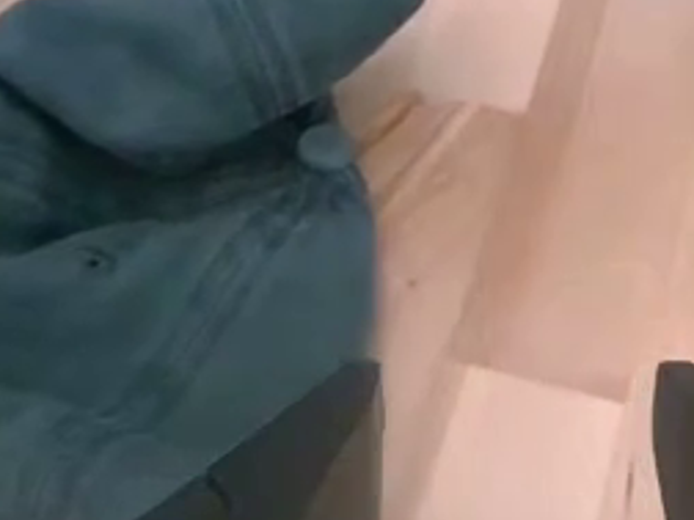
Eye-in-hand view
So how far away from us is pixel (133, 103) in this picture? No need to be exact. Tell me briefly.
It's 22 centimetres away.
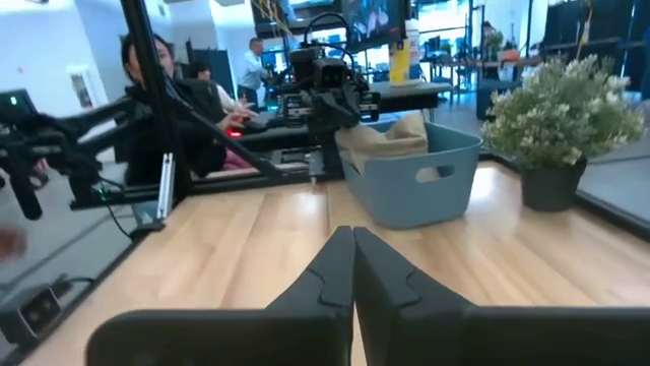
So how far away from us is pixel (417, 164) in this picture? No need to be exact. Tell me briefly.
It's 46 centimetres away.
